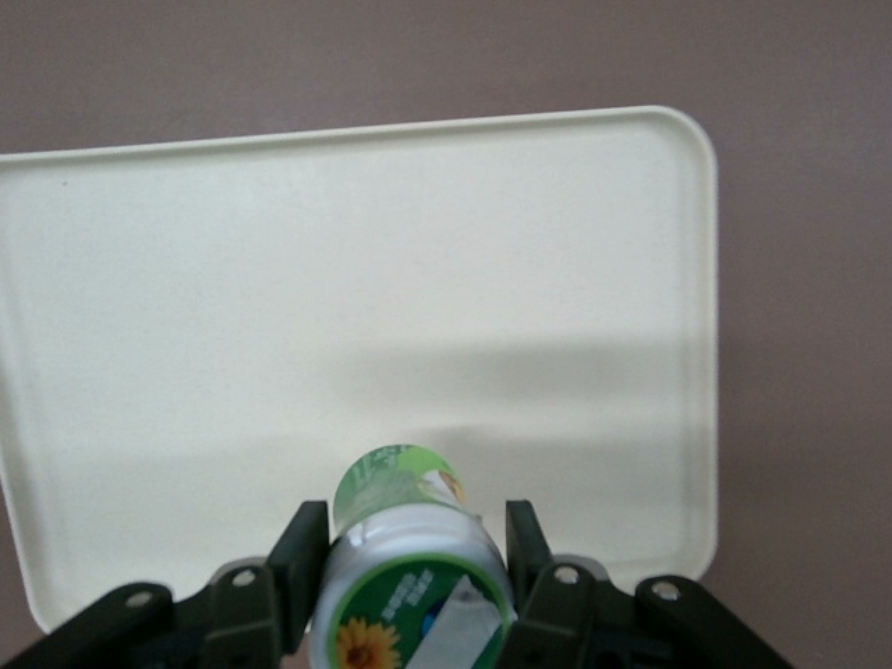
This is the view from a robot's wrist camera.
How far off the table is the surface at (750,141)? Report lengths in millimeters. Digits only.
0
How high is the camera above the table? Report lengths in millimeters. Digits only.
289
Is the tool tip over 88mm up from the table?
Yes
